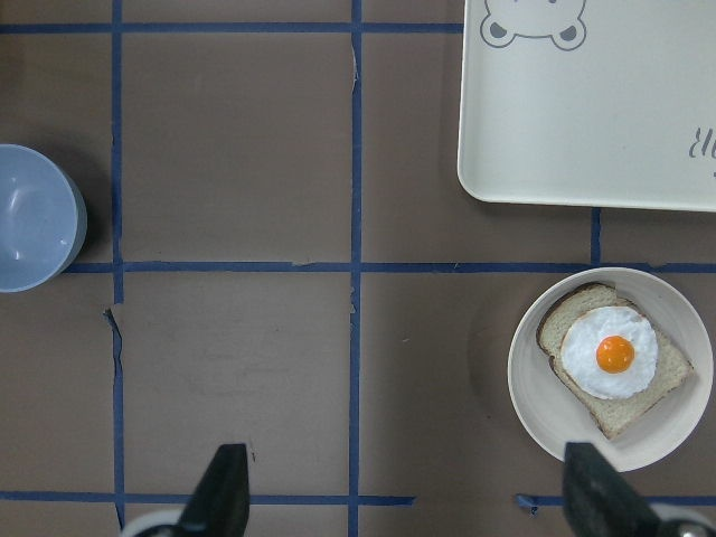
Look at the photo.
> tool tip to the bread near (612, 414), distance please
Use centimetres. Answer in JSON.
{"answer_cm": 42.7}
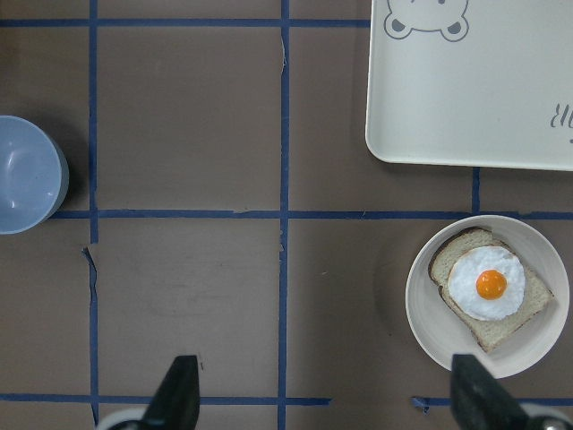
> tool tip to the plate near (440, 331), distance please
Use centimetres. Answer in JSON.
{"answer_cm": 41.1}
